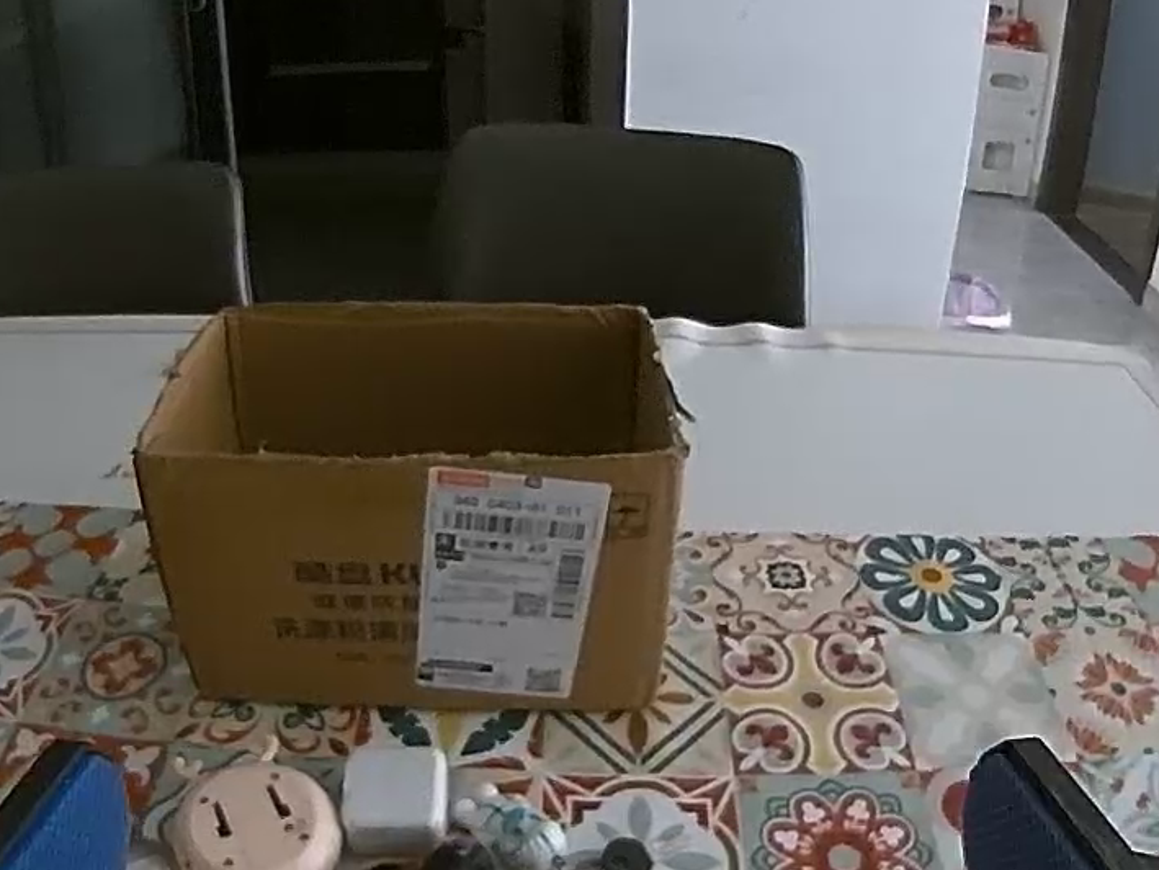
Would the open cardboard box at (412, 504) make it through a 0.13 metres-wide passage? Reply YES or NO.

NO

